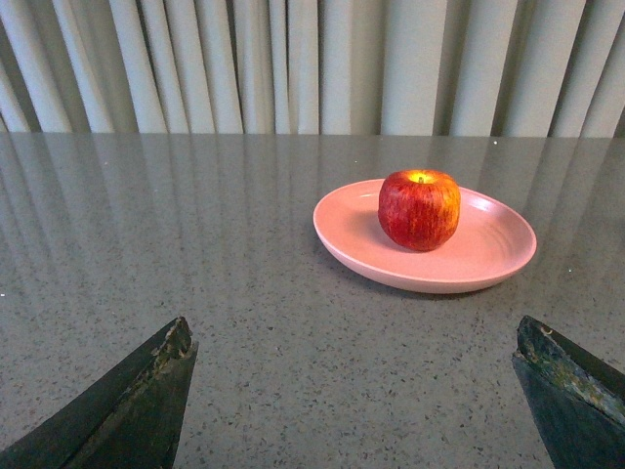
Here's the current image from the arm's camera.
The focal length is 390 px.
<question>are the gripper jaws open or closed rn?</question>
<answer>The gripper jaws are open.</answer>
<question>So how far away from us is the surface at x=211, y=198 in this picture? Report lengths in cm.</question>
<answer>Around 46 cm</answer>
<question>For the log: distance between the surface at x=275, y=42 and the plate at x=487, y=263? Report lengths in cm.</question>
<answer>Around 50 cm</answer>
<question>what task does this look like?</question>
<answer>picking or placing an apple on a plate</answer>
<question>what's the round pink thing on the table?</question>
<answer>a shallow plate or dish</answer>
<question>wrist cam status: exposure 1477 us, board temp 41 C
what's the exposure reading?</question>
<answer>The exposure is 1477 us.</answer>
